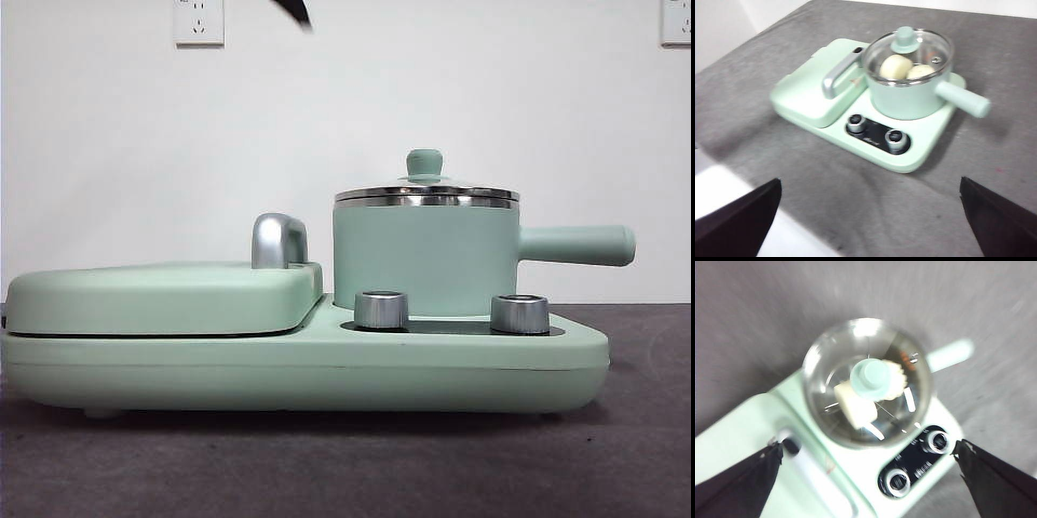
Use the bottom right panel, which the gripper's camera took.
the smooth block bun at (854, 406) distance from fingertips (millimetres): 168
